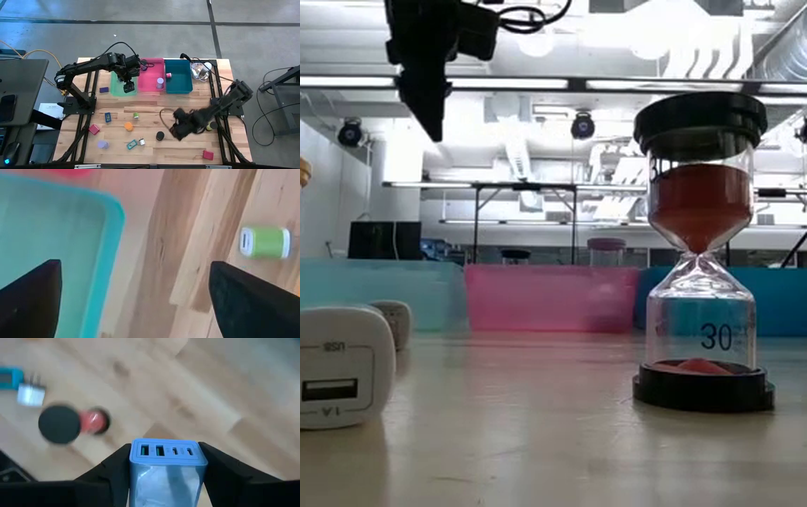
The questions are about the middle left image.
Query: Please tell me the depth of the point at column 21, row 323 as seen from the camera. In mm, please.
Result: roughly 69 millimetres
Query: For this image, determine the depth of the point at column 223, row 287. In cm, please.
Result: roughly 9.9 centimetres
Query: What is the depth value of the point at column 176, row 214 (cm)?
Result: roughly 31.7 centimetres
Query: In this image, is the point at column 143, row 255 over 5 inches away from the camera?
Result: yes
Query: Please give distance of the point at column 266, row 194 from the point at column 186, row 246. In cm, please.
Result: roughly 9.5 centimetres
